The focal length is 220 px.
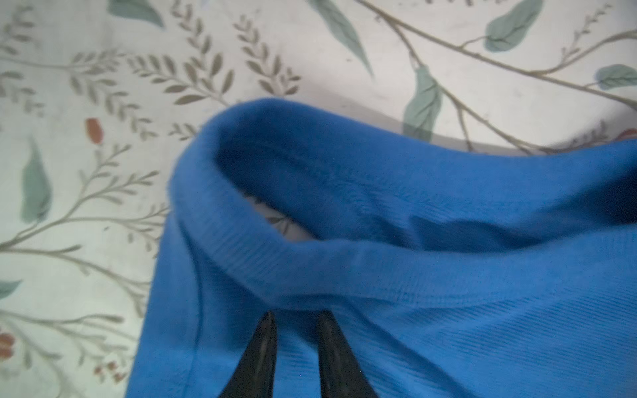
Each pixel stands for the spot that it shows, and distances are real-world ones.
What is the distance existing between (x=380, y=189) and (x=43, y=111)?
0.14 metres

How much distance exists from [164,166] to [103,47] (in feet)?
0.16

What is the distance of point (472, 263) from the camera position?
91 mm

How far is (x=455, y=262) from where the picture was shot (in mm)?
92

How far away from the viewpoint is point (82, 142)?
0.299ft

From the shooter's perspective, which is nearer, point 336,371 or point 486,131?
point 336,371

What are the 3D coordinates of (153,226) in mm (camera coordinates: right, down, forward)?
(-63, 12, 95)

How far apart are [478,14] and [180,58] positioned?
12.4cm

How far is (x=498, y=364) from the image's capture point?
9.7 centimetres

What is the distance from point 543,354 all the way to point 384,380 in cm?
6.9

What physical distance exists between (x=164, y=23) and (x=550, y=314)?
196 mm

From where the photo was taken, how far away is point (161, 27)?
8.9cm

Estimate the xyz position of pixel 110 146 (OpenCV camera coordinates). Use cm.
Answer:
(-7.8, -2.0, 9.2)

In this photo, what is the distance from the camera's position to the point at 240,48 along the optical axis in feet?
0.30

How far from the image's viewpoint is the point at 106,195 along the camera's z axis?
9.3 cm

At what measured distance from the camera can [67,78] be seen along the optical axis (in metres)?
0.09

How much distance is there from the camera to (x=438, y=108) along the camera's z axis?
0.10 meters

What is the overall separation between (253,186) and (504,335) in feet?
0.40

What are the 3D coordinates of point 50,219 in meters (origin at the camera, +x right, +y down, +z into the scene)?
(-0.105, 0.009, 0.093)
